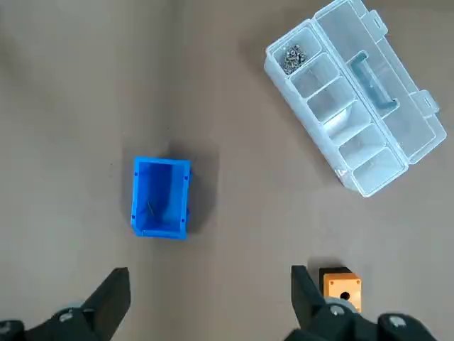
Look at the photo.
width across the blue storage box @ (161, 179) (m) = 0.11
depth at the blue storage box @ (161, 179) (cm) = 64
